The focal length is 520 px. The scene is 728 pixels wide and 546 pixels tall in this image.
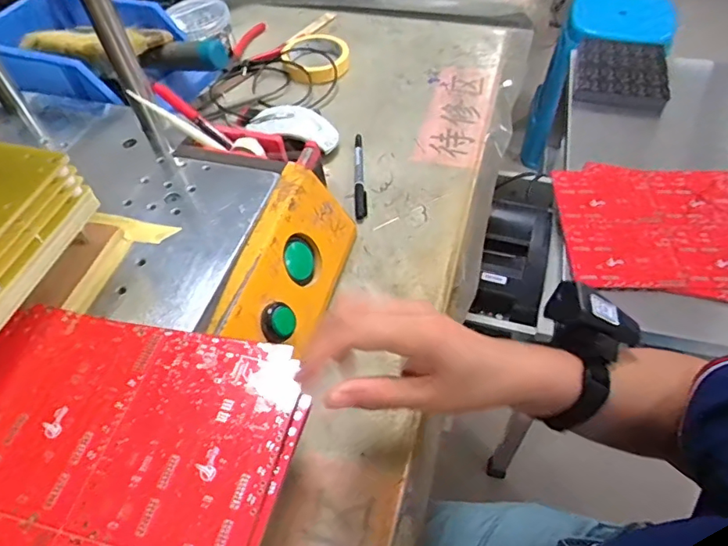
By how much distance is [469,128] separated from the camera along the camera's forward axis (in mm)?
635

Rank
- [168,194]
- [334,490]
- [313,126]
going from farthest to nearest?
[313,126] > [168,194] > [334,490]

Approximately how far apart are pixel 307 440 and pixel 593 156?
2.522 feet

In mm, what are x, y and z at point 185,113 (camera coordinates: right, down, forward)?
(-180, -161, 525)

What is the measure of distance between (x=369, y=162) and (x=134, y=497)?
16.78 inches

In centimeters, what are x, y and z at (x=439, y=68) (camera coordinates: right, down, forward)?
(10.6, -28.5, 71.8)

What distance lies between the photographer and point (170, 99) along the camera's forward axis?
0.518 metres

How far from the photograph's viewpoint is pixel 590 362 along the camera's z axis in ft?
1.154

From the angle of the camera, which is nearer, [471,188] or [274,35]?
[471,188]

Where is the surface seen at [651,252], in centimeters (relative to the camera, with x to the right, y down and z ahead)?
(36.1, -2.6, 64.2)

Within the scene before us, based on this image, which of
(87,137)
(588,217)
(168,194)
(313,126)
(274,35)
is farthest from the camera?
(274,35)

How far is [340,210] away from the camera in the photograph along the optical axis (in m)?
0.517

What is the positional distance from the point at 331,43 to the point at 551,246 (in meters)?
0.427

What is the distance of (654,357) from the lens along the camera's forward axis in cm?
39.2

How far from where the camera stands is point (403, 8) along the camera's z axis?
0.863 m

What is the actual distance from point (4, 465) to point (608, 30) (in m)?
1.657

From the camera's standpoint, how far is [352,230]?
53.5cm

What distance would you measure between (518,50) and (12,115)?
650mm

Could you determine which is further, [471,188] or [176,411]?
[471,188]

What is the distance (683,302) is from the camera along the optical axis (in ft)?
1.961

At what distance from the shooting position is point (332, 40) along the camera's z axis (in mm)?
748

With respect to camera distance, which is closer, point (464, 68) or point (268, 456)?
point (268, 456)

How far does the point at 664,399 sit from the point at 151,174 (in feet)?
1.578
